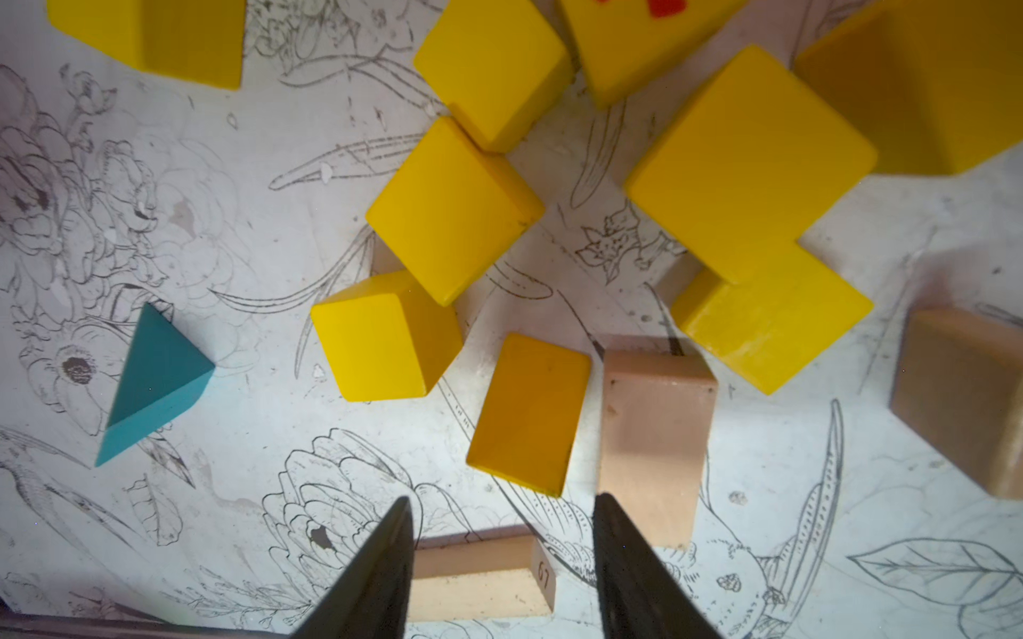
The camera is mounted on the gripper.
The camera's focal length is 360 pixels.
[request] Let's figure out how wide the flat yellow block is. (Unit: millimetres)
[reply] 29
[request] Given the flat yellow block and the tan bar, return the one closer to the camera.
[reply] flat yellow block
